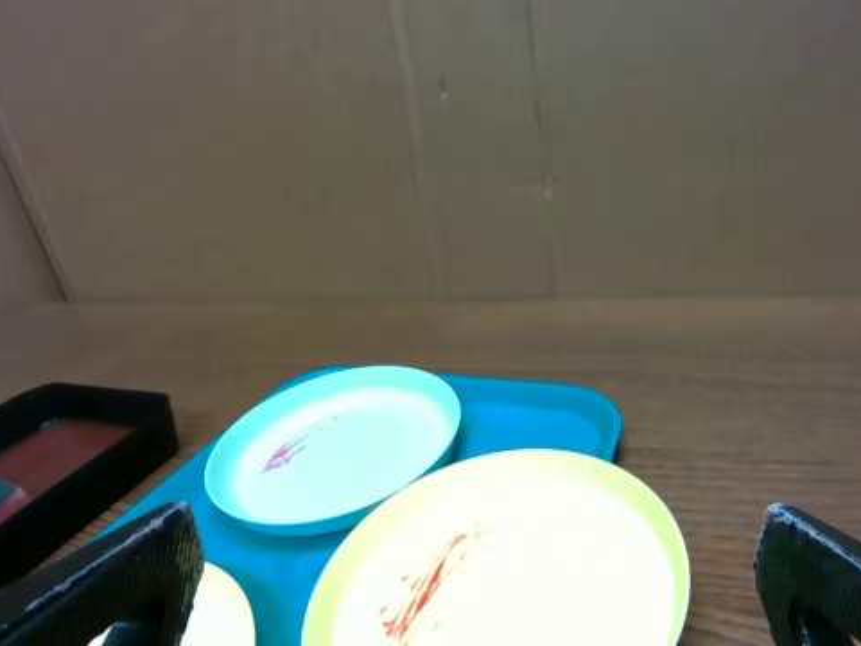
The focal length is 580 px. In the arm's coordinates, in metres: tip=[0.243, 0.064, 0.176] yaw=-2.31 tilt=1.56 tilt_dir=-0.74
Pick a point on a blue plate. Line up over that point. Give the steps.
Blue plate: pixel (334, 447)
Going straight down, the gripper lands: below the picture
Offset right in the picture ≈ -0.141 m
Offset up in the picture ≈ 0.292 m
Picture right, in the arm's axes = (cos(yaw), sin(yaw)) = (cos(-2.31), sin(-2.31)) = (-0.674, -0.739)
Picture up, in the arm's axes = (-sin(yaw), cos(yaw)) = (0.739, -0.674)
Move = offset right × picture right + offset up × picture up = -0.141 × (-0.674, -0.739) + 0.292 × (0.739, -0.674) = (0.311, -0.093) m
Goal = tip + move = (0.243, 0.064) + (0.311, -0.093) = (0.554, -0.029) m
Length of the move = √(0.311² + (-0.093)²) = 0.325 m
Lined up before the move (within 0.02 m)? 0.325 ≥ 0.02, so no
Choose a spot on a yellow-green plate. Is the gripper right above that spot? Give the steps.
Yellow-green plate: pixel (508, 557)
Going straight down, the gripper lands: below the picture
Offset right in the picture ≈ -0.010 m
Offset up in the picture ≈ 0.163 m
Picture right, in the arm's axes = (cos(yaw), sin(yaw)) = (cos(-2.31), sin(-2.31)) = (-0.674, -0.739)
Picture up, in the arm's axes = (-sin(yaw), cos(yaw)) = (0.739, -0.674)
Move = offset right × picture right + offset up × picture up = -0.010 × (-0.674, -0.739) + 0.163 × (0.739, -0.674) = (0.127, -0.102) m
Goal = tip + move = (0.243, 0.064) + (0.127, -0.102) = (0.370, -0.038) m
Length of the move = √(0.127² + (-0.102)²) = 0.163 m
Lined up (within 0.02 m)? 0.163 ≥ 0.02, so no
